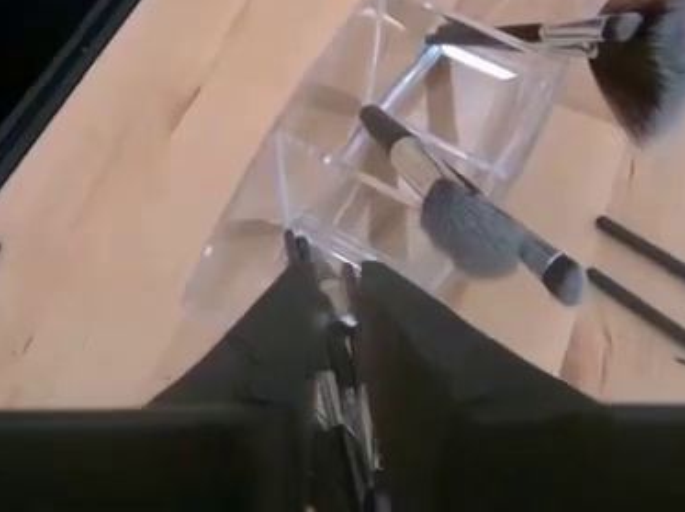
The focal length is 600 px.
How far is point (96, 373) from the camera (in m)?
0.230
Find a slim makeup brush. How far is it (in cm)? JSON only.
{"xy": [638, 41], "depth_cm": 14.4}
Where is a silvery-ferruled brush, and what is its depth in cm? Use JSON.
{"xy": [478, 235], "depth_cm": 13.3}
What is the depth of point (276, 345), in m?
0.071
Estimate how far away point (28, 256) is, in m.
0.252
